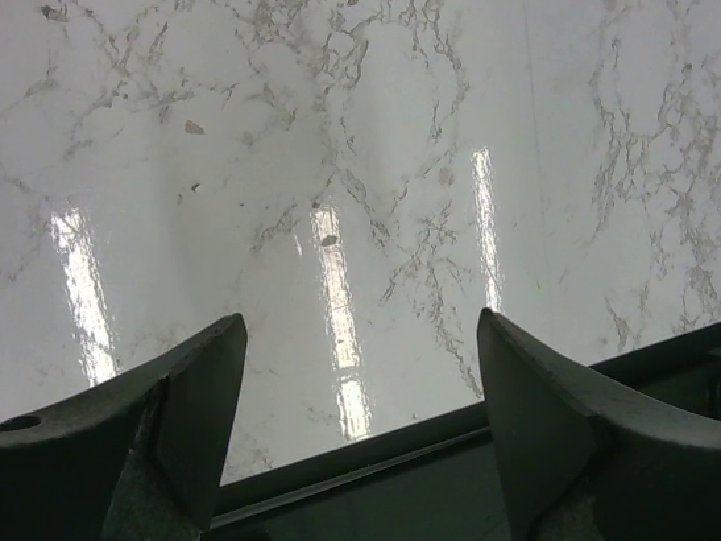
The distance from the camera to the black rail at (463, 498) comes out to 0.39 metres.
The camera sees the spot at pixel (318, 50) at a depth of 0.31 metres.
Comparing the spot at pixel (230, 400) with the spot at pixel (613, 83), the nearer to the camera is the spot at pixel (230, 400).
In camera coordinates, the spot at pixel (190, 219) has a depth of 0.30 metres.
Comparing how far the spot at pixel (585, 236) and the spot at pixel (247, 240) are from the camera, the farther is the spot at pixel (585, 236).
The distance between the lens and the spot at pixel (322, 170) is 0.32 metres.
